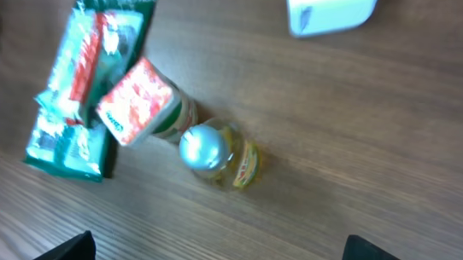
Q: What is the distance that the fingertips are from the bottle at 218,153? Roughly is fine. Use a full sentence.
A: The separation between the fingertips and the bottle at 218,153 measures 96 mm.
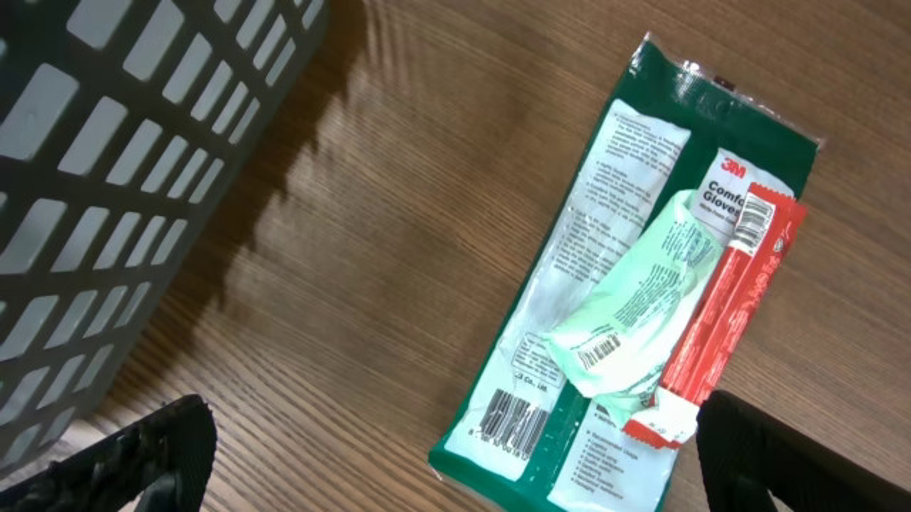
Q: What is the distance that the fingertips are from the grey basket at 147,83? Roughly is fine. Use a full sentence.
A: The separation between the fingertips and the grey basket at 147,83 measures 167 mm.
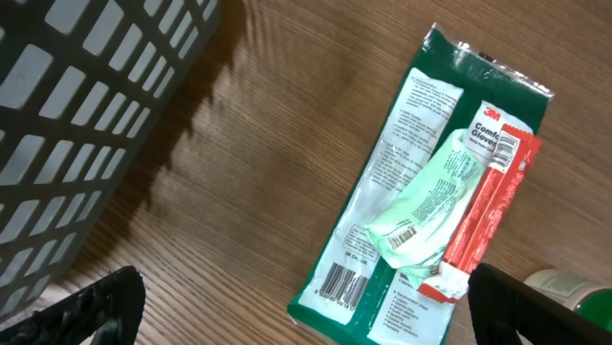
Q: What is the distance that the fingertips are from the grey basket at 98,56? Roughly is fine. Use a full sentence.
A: The separation between the fingertips and the grey basket at 98,56 measures 166 mm.
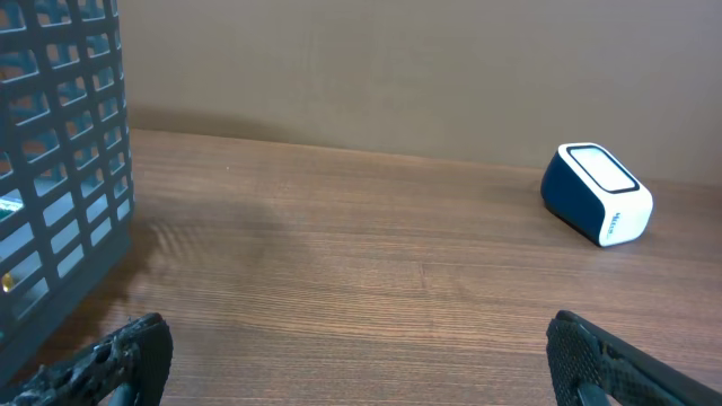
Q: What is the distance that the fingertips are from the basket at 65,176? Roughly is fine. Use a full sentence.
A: The separation between the fingertips and the basket at 65,176 measures 255 mm.
